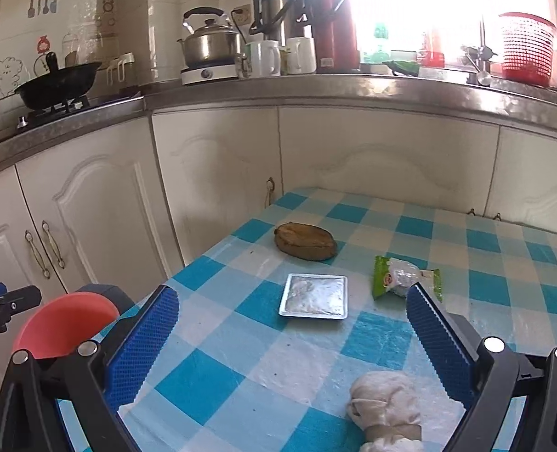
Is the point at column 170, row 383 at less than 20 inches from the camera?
Yes.
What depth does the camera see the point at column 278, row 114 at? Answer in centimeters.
51.7 centimeters.
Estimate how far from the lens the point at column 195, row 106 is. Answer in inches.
24.0 inches.
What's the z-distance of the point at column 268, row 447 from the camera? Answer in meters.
0.149 meters.
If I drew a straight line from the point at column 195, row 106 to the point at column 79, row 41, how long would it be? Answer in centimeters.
82.2 centimeters.
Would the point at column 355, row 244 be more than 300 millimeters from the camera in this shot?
Yes.
